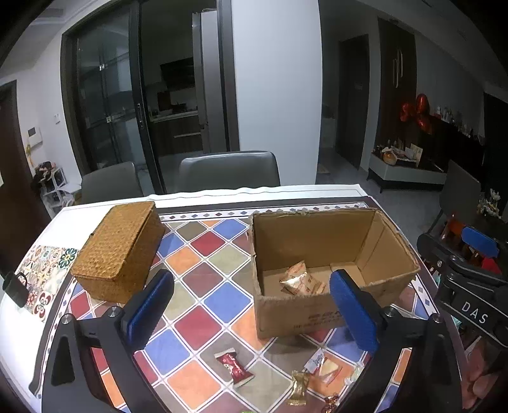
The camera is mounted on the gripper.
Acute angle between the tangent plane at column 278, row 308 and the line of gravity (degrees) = 0
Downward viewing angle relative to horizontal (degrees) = 34
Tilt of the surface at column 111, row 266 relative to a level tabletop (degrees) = 1
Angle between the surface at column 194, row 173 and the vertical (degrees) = 27
